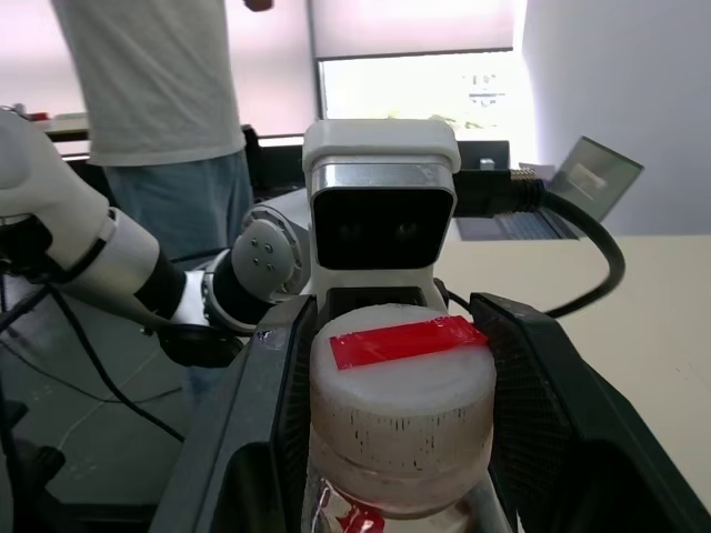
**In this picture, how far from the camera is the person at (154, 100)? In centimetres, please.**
95.2 cm

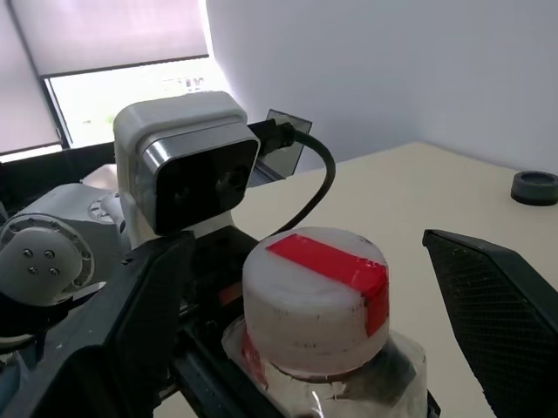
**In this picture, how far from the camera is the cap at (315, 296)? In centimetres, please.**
7.9 cm

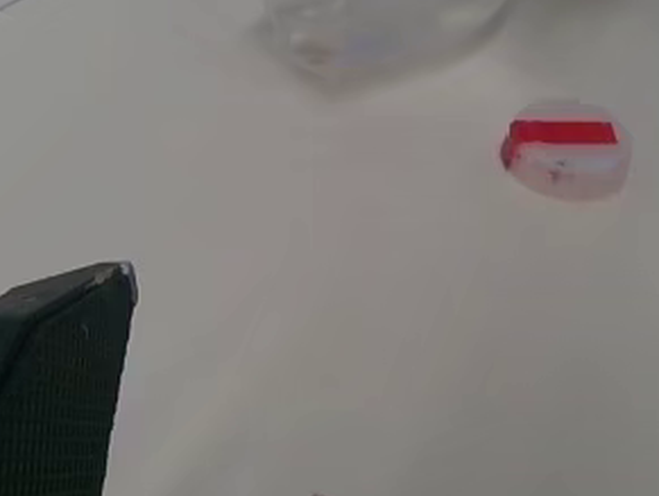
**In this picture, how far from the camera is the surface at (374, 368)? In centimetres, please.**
22.4 cm

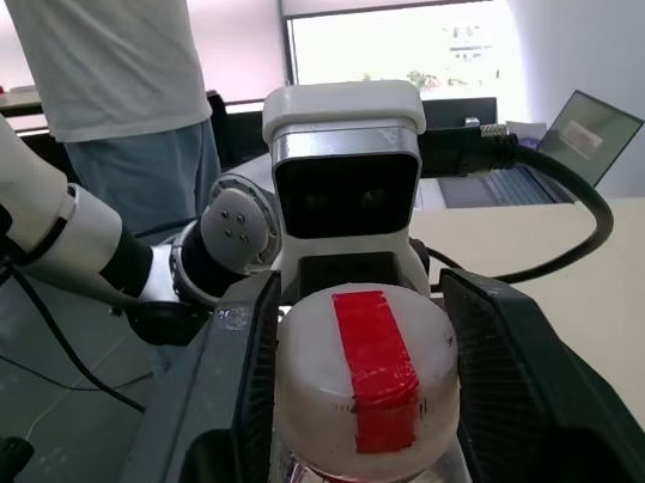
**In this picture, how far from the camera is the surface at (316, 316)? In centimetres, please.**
9.6 cm

